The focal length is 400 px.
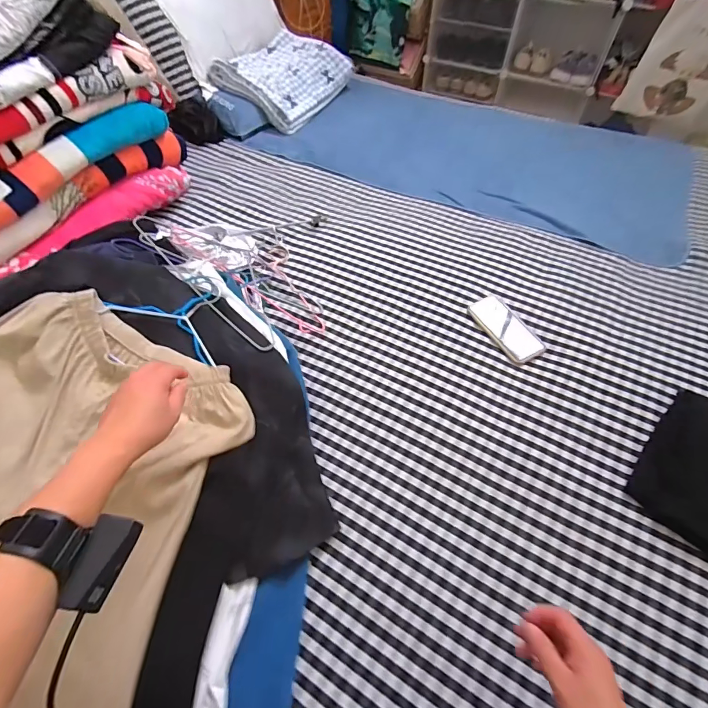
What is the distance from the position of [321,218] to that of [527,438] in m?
0.73

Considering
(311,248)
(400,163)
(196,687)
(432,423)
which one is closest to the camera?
(196,687)

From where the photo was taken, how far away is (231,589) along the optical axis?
0.53 metres

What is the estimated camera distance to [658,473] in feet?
2.10

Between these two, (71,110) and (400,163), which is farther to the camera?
(400,163)

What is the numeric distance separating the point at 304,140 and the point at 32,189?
0.79 m

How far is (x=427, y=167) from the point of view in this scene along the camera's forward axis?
46.52 inches

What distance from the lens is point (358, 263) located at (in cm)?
95.5

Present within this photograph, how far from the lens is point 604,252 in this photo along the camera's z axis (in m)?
0.93

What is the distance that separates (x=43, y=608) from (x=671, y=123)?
2242mm

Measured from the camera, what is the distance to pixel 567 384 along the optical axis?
748mm

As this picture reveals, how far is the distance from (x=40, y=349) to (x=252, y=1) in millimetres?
1476

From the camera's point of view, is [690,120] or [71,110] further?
[690,120]

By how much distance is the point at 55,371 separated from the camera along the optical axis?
58.4 centimetres

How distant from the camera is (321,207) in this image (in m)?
1.08

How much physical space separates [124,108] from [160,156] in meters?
0.12

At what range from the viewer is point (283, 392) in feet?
2.12

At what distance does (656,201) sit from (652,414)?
69.3 cm

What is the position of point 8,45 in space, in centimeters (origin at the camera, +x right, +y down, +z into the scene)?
(-62.7, -56.0, 71.7)

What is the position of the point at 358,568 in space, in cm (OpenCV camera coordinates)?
(0.7, 32.2, 59.2)

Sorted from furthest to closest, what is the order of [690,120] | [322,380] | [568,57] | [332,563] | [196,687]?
1. [568,57]
2. [690,120]
3. [322,380]
4. [332,563]
5. [196,687]

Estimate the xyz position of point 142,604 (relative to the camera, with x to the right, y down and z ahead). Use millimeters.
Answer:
(-258, 306, 482)

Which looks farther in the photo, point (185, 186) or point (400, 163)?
point (400, 163)
